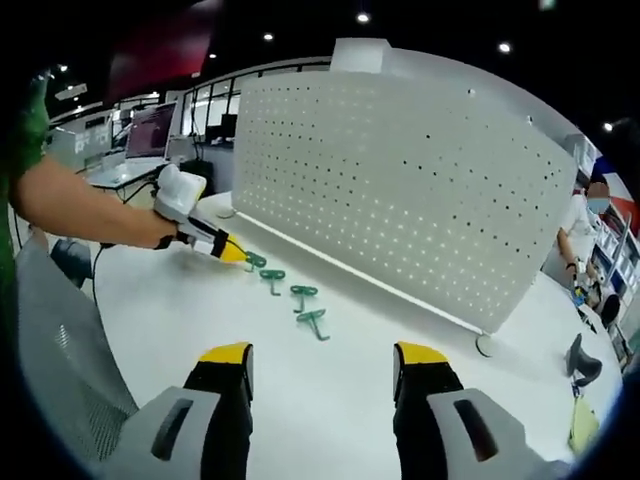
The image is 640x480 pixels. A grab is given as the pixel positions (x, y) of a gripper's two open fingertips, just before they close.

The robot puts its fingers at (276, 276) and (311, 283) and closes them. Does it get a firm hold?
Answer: No

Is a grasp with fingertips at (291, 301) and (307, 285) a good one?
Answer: Yes

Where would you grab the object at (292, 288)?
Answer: [[300, 284], [310, 304]]

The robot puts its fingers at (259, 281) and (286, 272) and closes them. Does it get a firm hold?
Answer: No

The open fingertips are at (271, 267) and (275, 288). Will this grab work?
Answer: Yes

